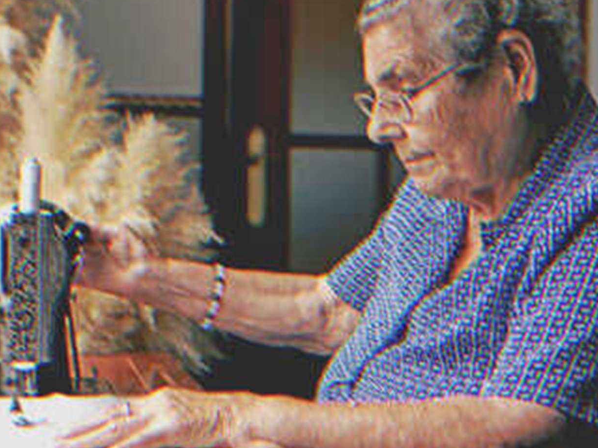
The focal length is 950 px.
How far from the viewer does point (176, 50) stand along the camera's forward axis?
2753mm

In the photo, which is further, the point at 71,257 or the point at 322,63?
the point at 322,63

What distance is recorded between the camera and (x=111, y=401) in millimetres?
1111

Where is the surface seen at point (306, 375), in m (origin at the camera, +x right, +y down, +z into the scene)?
(0.02, 0.46, 2.92)

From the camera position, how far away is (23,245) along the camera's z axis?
1.16 m

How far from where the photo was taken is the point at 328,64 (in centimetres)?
305

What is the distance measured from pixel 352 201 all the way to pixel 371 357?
181 centimetres

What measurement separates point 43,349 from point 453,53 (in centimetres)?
62

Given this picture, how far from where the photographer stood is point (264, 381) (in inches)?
113

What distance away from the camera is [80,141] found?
182 cm

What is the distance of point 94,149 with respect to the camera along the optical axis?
6.35 feet

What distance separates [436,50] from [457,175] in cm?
16

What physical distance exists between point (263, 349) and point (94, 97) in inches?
48.1

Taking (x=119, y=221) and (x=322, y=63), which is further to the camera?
(x=322, y=63)

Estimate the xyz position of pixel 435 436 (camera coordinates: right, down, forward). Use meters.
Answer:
(0.14, 0.22, 1.00)

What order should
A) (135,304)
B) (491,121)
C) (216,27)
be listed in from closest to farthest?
(491,121) < (135,304) < (216,27)

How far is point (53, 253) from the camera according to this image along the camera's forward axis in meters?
1.19

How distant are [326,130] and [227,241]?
0.52 meters

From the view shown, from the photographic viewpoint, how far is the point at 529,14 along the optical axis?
1159mm

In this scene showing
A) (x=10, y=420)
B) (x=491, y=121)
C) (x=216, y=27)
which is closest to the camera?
(x=10, y=420)

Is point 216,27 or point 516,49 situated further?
point 216,27

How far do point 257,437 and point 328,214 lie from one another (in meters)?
2.12

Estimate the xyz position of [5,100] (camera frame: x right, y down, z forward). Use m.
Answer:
(-0.60, -0.25, 1.90)
